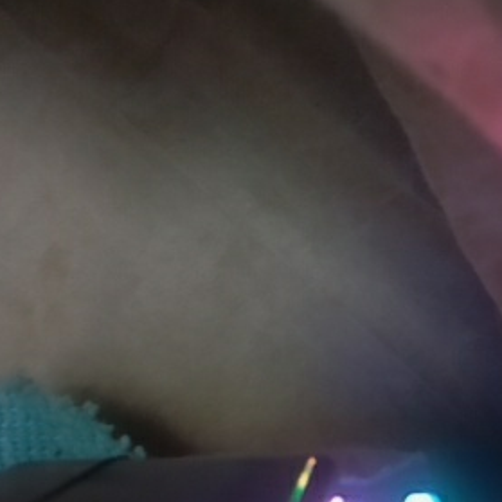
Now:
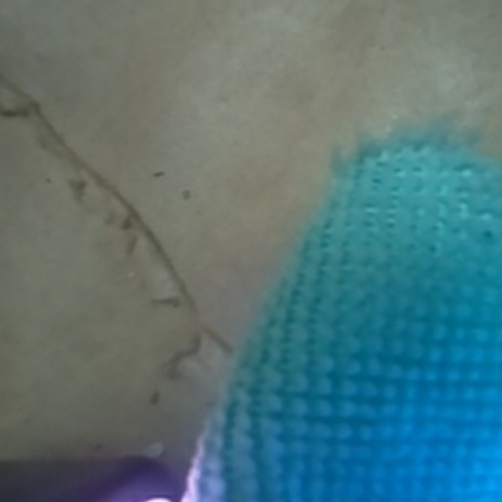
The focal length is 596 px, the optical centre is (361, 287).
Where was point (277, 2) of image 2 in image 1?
[1, 249]
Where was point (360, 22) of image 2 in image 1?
[58, 260]
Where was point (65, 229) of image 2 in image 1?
out of view
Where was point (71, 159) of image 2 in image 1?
out of view
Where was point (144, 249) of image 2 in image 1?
out of view
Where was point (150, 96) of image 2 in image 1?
out of view
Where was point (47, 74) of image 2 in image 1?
out of view
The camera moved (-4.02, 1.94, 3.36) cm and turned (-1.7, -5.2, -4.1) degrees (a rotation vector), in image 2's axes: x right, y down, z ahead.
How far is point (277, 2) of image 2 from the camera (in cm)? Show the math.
Match in image 1: (1, 249)
Lens distortion: too large to triangulate
Depth ~ 6.7 cm
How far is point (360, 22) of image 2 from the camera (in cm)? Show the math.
Match in image 1: (58, 260)
Lens distortion: too large to triangulate
Depth ~ 6.7 cm
